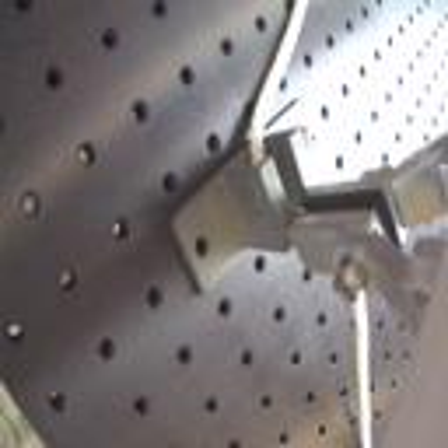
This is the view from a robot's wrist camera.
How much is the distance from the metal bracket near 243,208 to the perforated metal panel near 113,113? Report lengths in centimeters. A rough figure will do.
6 centimetres
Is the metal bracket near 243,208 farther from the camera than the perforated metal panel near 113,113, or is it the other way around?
The metal bracket
